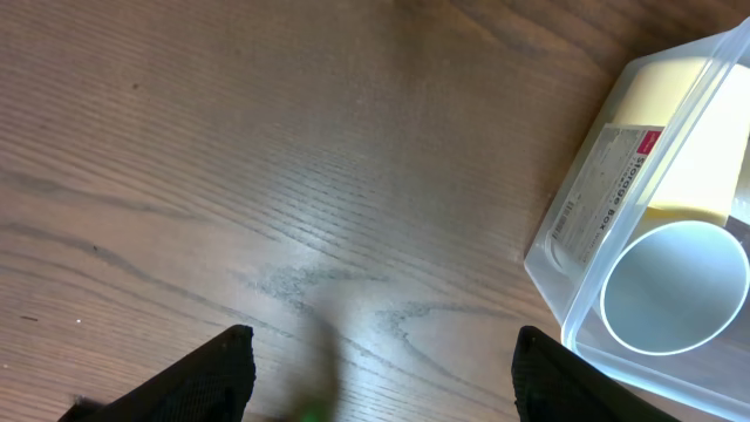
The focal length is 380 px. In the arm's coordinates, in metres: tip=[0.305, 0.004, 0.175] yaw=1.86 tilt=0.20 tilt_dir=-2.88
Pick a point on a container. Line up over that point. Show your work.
Container: pixel (699, 376)
Going straight down, the gripper lands at: (375, 193)
Offset right in the image ≈ 0.200 m
Offset up in the image ≈ -0.097 m
Image right, in the arm's axes = (cos(yaw), sin(yaw)) = (cos(1.86), sin(1.86)) = (-0.285, 0.958)
Image up, in the arm's axes = (-sin(yaw), cos(yaw)) = (-0.958, -0.285)
Move = offset right × image right + offset up × image up = 0.200 × (-0.285, 0.958) + (-0.097) × (-0.958, -0.285) = (0.036, 0.219) m
New position = tip + move = (0.305, 0.004) + (0.036, 0.219) = (0.341, 0.223) m
Length of the move = √(0.036² + 0.219²) = 0.222 m
Lined up before the move (within 0.02 m)? 0.222 ≥ 0.02, so no
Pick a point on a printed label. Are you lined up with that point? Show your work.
Printed label: pixel (626, 142)
Going straight down, the gripper lands at: (375, 193)
Offset right in the image ≈ 0.138 m
Offset up in the image ≈ 0.042 m
Image right, in the arm's axes = (cos(yaw), sin(yaw)) = (cos(1.86), sin(1.86)) = (-0.285, 0.958)
Image up, in the arm's axes = (-sin(yaw), cos(yaw)) = (-0.958, -0.285)
Move = offset right × image right + offset up × image up = 0.138 × (-0.285, 0.958) + 0.042 × (-0.958, -0.285) = (-0.080, 0.120) m
New position = tip + move = (0.305, 0.004) + (-0.080, 0.120) = (0.225, 0.124) m
Length of the move = √((-0.080)² + 0.120²) = 0.144 m
Lined up (within 0.02 m)? 0.144 ≥ 0.02, so no
